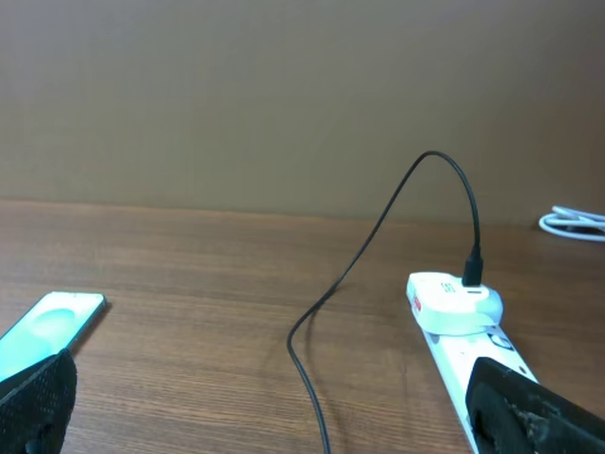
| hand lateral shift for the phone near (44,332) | 21.4 cm to the left |
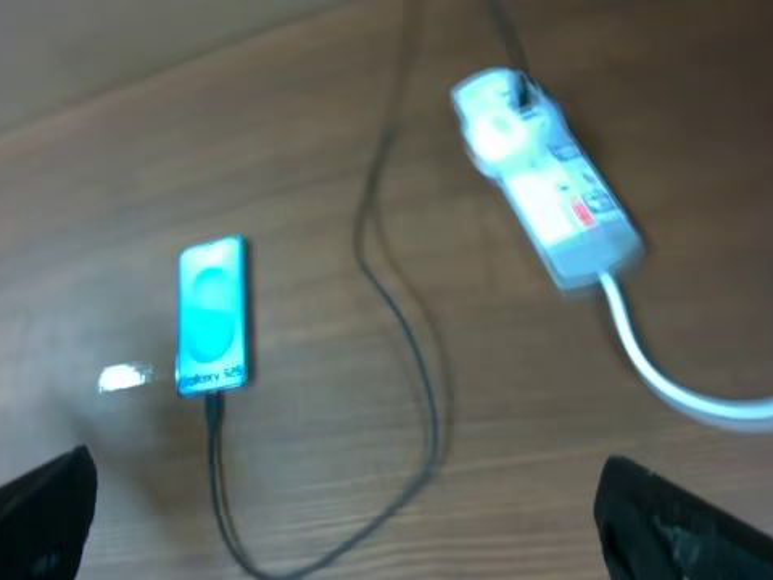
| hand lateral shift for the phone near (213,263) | 12.9 cm to the left |
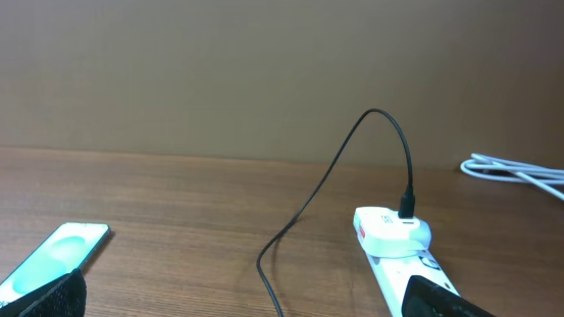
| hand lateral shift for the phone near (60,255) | 21.4 cm to the left |
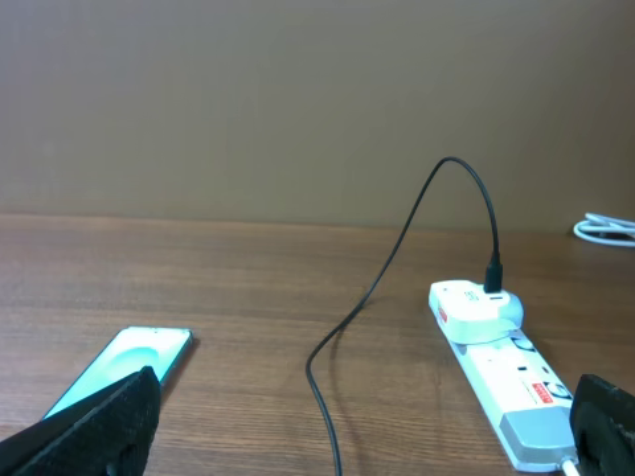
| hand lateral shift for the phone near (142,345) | 19.7 cm to the left |
